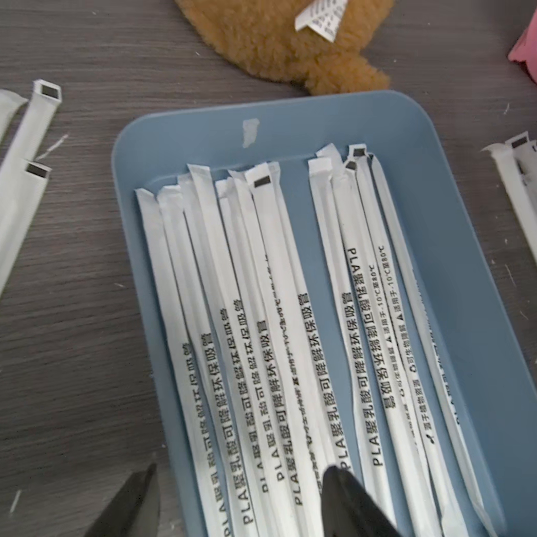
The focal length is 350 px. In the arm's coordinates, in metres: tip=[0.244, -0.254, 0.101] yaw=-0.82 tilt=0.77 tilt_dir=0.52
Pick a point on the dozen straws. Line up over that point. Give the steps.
Dozen straws: pixel (266, 347)
Going straight down, the gripper lands at: (199, 454)
Offset right in the picture ≈ 0.036 m
Offset up in the picture ≈ 0.049 m
Picture right, in the arm's axes = (cos(yaw), sin(yaw)) = (cos(-0.82), sin(-0.82)) = (0.682, -0.731)
Picture up, in the arm's axes = (-sin(yaw), cos(yaw)) = (0.731, 0.682)
Move = offset right × picture right + offset up × picture up = 0.036 × (0.682, -0.731) + 0.049 × (0.731, 0.682) = (0.060, 0.007) m
Target = tip + move = (0.244, -0.254) + (0.060, 0.007) = (0.304, -0.247) m
Length of the move = √(0.060² + 0.007²) = 0.060 m
Lined up already (within 0.02 m)? 0.060 ≥ 0.02, so no
